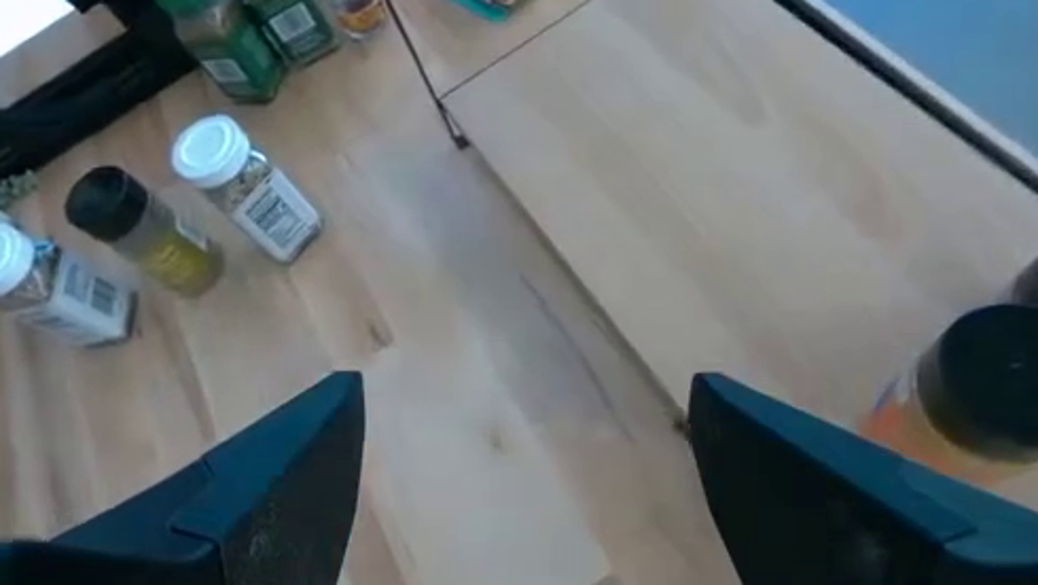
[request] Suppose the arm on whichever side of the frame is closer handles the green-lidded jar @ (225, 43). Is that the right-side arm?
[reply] No
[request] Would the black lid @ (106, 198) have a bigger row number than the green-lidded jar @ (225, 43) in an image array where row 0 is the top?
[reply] Yes
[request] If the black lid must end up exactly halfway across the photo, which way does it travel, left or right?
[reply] Right
